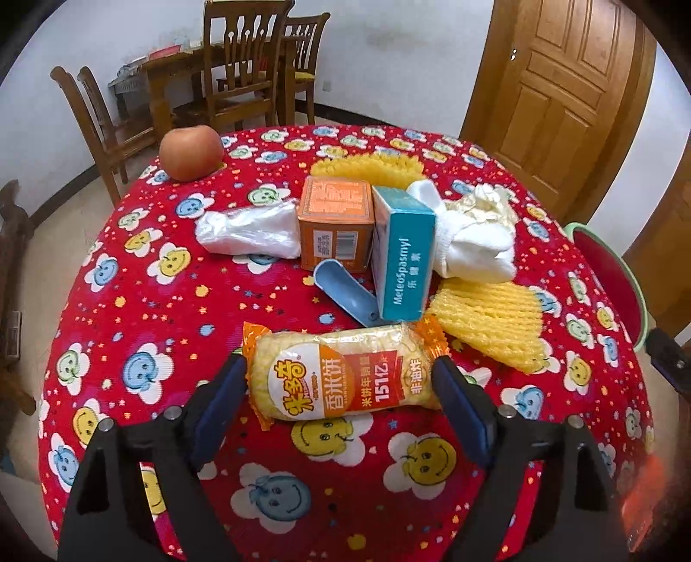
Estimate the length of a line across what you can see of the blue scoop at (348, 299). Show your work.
Actual span ~ 1.8 cm
Edges: (340, 308), (362, 285)
Span in pixels = sqrt((362 - 340)**2 + (308 - 285)**2) = 32 px
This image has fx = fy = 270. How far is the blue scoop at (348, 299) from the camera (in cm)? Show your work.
Depth = focal length * actual span / span in pixels = 270 * 1.8 / 32 = 15.2 cm
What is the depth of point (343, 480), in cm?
9.9
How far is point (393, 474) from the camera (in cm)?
10.2
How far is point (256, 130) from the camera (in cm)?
33.1
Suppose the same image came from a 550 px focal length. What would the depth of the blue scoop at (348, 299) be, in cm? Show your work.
Depth = focal length * actual span / span in pixels = 550 * 1.8 / 32 = 30.9 cm
